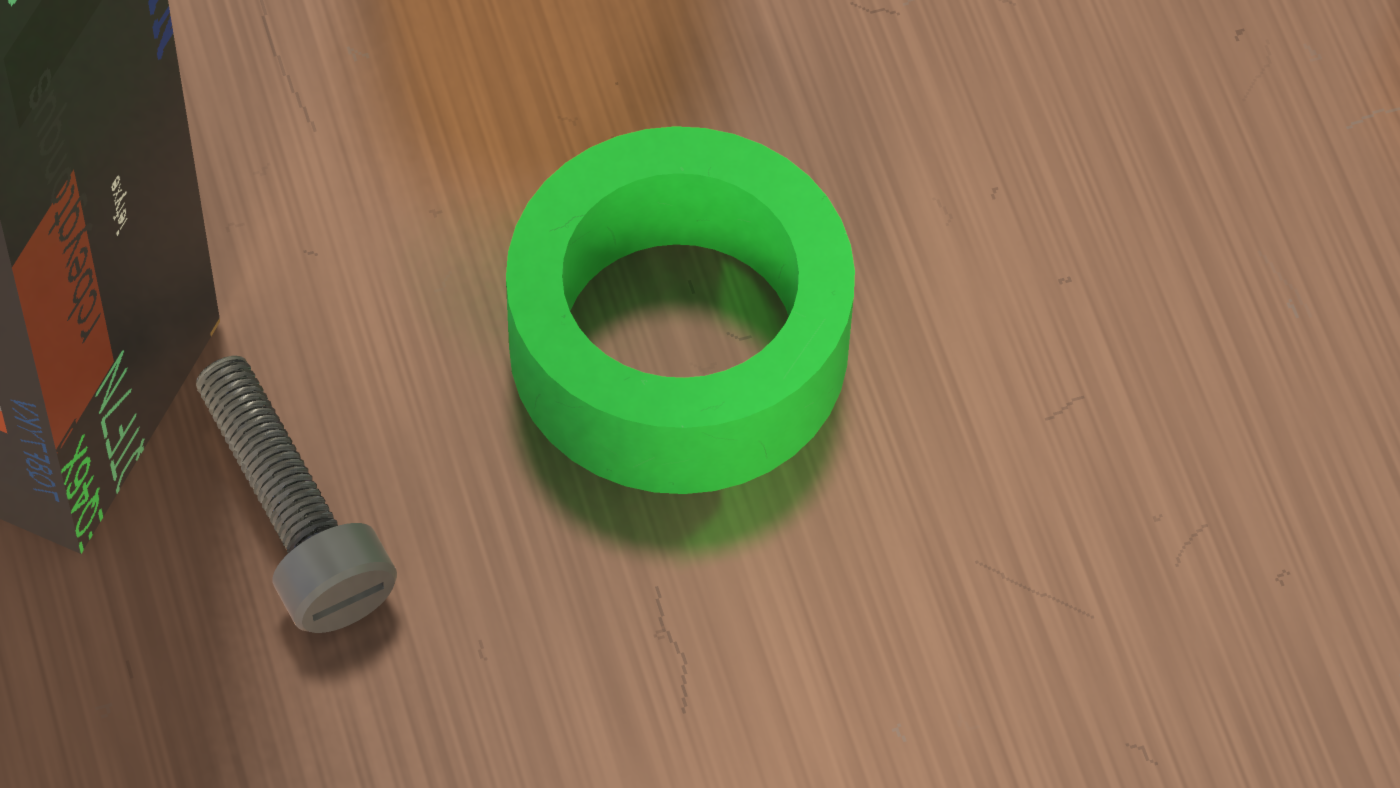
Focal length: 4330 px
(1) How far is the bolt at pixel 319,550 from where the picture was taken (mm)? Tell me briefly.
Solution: The depth is 568 millimeters.
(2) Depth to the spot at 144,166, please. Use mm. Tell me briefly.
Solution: I'd say 546 millimeters.
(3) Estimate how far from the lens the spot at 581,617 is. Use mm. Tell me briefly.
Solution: Around 580 millimeters.
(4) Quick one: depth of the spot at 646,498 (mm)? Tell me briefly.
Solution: About 589 millimeters from the camera.
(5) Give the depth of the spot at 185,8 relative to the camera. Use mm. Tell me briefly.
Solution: 626 millimeters from the camera.
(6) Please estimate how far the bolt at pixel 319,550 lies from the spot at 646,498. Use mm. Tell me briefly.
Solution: It comes to 48 millimeters.
